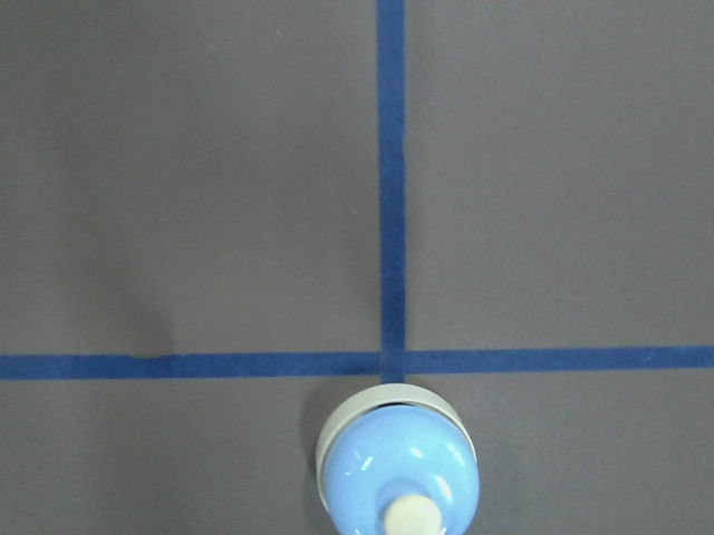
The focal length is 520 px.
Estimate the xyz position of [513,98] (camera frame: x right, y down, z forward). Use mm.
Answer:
(72, -78, 236)

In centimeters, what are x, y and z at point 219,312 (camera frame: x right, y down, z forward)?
(-6.3, 2.0, 23.8)

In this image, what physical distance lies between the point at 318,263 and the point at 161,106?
9.7 centimetres

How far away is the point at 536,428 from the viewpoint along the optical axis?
25.3 centimetres

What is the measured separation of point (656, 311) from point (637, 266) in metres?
0.025

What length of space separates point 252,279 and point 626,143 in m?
0.186

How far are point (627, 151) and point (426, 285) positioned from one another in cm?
11.4

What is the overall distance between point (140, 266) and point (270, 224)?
61 millimetres

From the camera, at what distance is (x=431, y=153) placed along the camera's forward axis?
23.7cm

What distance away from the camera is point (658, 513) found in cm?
26.3

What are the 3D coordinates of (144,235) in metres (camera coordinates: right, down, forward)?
(-0.095, -0.015, 0.230)

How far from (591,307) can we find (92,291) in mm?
233

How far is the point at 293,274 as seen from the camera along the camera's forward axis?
24.0cm

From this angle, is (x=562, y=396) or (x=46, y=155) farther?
(x=562, y=396)

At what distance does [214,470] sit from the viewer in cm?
24.2

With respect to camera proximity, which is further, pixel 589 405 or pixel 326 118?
pixel 589 405

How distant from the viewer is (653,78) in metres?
0.241

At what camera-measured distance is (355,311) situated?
0.243 m

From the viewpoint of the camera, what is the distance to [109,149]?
0.224 meters

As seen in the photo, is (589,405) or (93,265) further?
(589,405)

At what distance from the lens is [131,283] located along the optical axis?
23.2 centimetres
